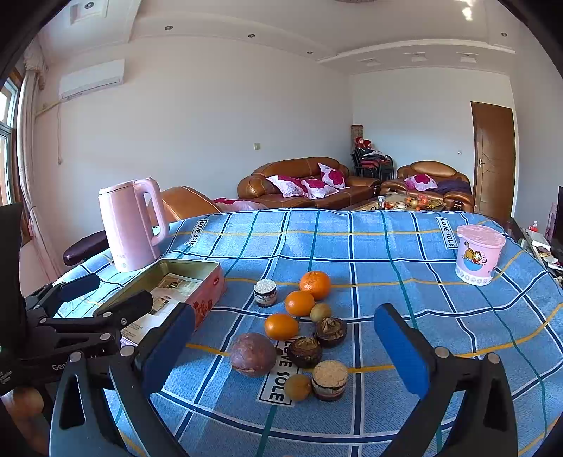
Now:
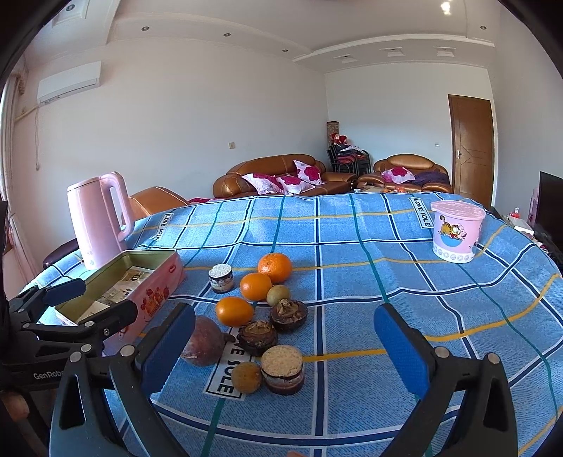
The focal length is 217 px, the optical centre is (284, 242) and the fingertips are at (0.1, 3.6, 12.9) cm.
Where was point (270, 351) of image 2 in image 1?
[320, 365]
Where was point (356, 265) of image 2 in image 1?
[388, 285]
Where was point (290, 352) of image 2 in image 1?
[337, 366]
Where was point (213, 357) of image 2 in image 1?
[266, 369]
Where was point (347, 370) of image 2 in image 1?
[380, 381]
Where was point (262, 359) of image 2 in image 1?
[313, 372]
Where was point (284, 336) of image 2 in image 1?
[327, 350]
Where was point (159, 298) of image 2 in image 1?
[204, 310]
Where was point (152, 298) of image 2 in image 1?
[198, 310]
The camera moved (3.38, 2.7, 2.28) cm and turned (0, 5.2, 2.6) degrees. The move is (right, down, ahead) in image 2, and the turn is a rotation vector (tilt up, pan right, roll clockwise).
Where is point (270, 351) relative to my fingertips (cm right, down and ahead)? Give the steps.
Same point in image 1: (320, 365)
Lens distortion: too large to triangulate
Depth ~ 15.4 cm
Right of the camera ~ -1.1 cm
Down from the camera ~ 8.6 cm
From the fingertips = (right, down, depth) - fingertips = (-1.1, 8.6, 15.4) - (0.1, 3.6, 12.9) = (-1.2, 5.0, 2.5) cm
Is that point where the fingertips would close? no
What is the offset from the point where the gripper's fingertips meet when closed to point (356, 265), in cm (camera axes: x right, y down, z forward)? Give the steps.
Same point in image 1: (388, 285)
Lens distortion: too large to triangulate
Depth ~ 29.9 cm
Right of the camera ~ 10.5 cm
Down from the camera ~ 3.4 cm
From the fingertips = (right, down, depth) - fingertips = (10.5, 3.4, 29.9) - (0.1, 3.6, 12.9) = (10.4, -0.2, 17.0) cm
Is that point where the fingertips would close? no
